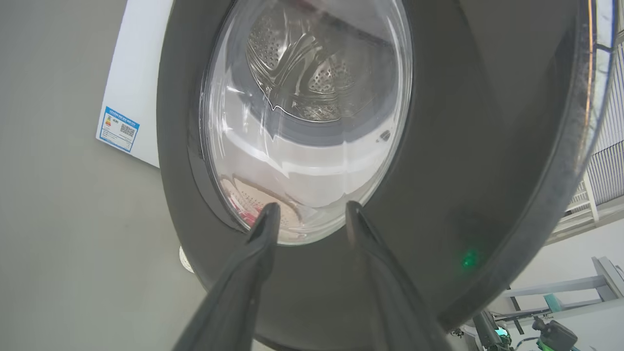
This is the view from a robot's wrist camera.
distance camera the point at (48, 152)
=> approximately 48.8 centimeters
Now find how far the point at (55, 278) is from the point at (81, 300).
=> approximately 6.1 centimeters
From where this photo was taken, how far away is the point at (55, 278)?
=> approximately 40.6 centimeters
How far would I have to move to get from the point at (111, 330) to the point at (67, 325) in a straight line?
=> approximately 7.3 centimeters
